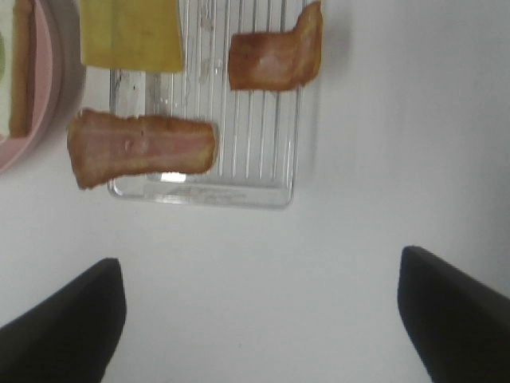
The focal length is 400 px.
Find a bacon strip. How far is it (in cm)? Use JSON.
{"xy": [110, 147], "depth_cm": 26.7}
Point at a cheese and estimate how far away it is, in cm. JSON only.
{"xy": [133, 35], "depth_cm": 27.9}
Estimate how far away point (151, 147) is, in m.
0.300
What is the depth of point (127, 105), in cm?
33.0
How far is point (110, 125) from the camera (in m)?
0.263
